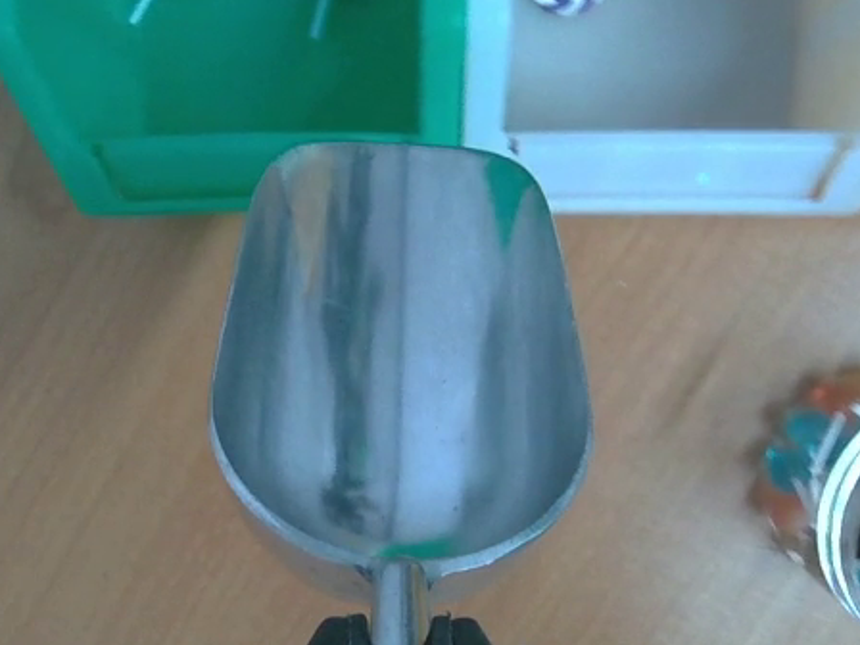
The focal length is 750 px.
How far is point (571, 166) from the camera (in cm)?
21.7
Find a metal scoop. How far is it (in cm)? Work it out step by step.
Pixel: (400, 406)
Edges: (238, 496), (571, 496)
Size in the image = 571 − 238 = 333 px
Real size ≈ 4.7 cm
Depth = focal length × real size ÷ size in the image = 750 × 4.7 ÷ 333 = 10.6 cm
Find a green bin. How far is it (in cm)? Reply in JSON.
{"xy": [166, 114], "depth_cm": 26.0}
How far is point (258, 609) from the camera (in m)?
0.285
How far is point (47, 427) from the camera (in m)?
0.281
